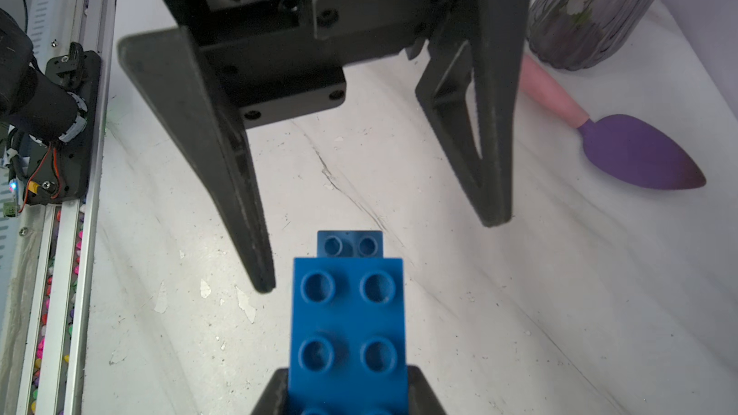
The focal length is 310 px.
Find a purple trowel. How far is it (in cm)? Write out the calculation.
Pixel: (628, 148)
Opposite edges: (590, 161), (617, 114)
Apparent span = √((617 − 590)² + (161 − 114)²) = 54 px
Real span ≈ 5.8 cm
Distance from the camera = focal length × real span / apparent span = 310 × 5.8 / 54 = 33.3 cm
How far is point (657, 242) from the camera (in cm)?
29.6
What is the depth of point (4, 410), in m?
0.304
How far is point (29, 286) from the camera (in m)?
0.337
